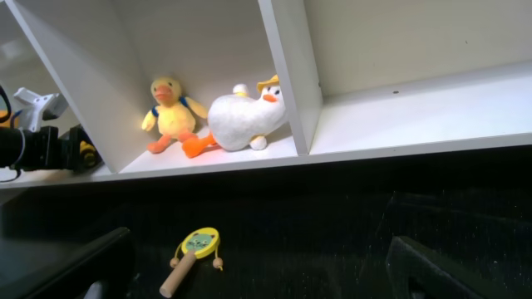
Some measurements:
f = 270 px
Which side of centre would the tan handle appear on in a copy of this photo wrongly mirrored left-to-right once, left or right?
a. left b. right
b

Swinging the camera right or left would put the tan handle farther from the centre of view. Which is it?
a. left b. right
b

